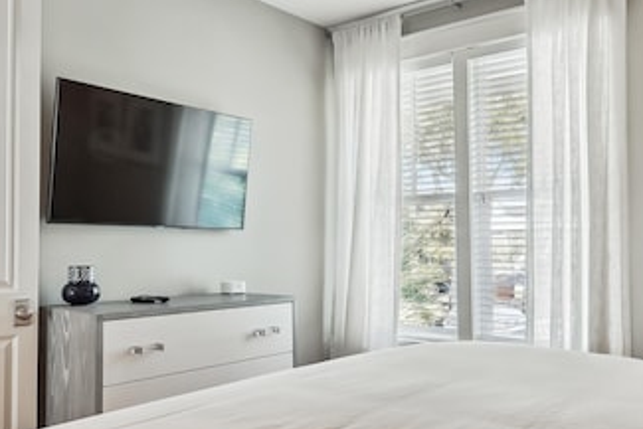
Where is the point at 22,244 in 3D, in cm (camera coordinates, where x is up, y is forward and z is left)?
(-14, 264, 131)

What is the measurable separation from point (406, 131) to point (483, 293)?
119 centimetres

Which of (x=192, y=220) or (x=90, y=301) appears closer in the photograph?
(x=90, y=301)

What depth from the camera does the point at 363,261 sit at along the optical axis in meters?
3.90

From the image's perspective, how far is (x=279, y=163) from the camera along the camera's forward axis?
4.05 m

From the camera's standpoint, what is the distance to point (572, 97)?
312 cm

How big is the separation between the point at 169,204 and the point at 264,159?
0.85 meters

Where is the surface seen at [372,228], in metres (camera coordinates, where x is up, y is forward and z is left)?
(-0.10, 3.90, -0.35)

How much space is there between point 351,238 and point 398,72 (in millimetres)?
1134

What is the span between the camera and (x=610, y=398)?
1.39 metres

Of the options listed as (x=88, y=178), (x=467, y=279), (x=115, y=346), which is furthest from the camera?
(x=467, y=279)

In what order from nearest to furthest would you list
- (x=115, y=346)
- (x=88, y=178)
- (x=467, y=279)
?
(x=115, y=346), (x=88, y=178), (x=467, y=279)

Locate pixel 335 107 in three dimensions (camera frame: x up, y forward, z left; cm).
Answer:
(75, 429, -11)

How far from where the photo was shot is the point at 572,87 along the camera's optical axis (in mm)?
3122

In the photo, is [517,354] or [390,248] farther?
[390,248]

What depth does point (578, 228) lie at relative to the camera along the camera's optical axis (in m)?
3.01

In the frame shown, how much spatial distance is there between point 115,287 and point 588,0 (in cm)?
291

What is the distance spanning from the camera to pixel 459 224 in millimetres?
3616

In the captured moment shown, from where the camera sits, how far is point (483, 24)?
12.0 feet

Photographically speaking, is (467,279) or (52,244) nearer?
(52,244)

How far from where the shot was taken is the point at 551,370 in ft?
5.65

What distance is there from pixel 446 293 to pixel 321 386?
2.26 m

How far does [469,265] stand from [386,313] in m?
0.64
